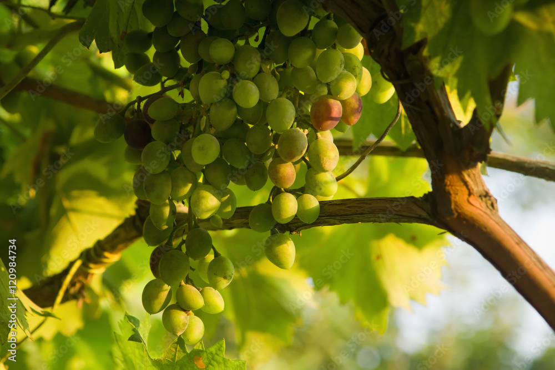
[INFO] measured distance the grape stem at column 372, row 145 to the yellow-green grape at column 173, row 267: 14 cm
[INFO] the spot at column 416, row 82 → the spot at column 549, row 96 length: 7 cm
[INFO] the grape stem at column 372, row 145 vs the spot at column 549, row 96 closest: the spot at column 549, row 96
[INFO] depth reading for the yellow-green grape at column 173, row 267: 38 cm
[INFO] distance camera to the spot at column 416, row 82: 35 cm
